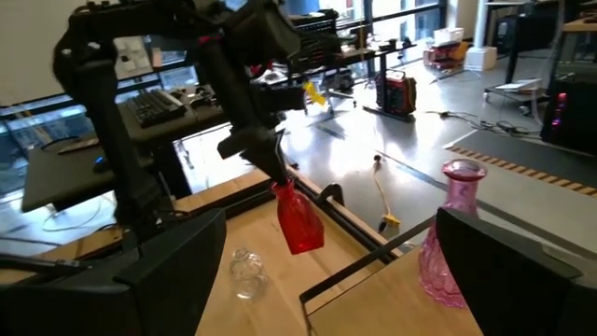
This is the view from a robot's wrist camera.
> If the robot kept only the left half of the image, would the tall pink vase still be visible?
no
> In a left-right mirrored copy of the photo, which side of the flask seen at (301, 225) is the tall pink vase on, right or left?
left
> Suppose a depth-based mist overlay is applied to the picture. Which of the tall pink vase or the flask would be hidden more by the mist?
the flask
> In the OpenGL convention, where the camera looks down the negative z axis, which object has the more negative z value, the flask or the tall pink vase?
the flask
